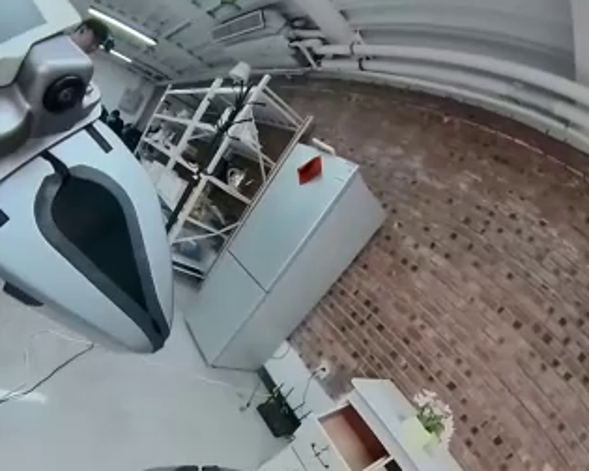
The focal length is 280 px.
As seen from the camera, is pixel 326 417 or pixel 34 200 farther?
pixel 326 417

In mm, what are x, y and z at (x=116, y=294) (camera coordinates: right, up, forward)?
(-75, -22, 104)

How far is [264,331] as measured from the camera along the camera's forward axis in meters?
1.875

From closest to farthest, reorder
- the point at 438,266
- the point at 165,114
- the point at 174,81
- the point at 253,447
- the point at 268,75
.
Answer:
the point at 253,447 < the point at 438,266 < the point at 268,75 < the point at 165,114 < the point at 174,81

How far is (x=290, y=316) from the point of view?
6.421 ft

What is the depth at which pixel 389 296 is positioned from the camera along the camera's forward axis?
1876mm

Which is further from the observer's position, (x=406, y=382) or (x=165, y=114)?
(x=165, y=114)

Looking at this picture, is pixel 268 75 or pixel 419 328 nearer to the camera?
pixel 419 328

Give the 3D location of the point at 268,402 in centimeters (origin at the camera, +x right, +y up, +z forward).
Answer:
(-13.1, -115.1, 176.6)

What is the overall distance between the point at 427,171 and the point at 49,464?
2.643m

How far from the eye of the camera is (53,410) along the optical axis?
705 millimetres

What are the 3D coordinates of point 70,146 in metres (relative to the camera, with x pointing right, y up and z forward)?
(-0.095, 0.048, 0.106)

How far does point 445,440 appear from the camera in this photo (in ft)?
3.152

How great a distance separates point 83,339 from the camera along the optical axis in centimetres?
116.3

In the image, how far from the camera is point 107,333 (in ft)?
0.312

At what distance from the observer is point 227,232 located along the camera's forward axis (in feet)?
9.479

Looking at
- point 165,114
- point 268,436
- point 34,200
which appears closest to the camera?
point 34,200

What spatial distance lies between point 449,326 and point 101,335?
1.855 m

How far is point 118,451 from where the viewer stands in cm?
76.3

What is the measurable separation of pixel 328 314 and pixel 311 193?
0.868 m

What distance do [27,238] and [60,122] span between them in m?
0.054

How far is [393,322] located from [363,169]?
1.211 metres

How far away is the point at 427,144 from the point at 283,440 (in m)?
2.275
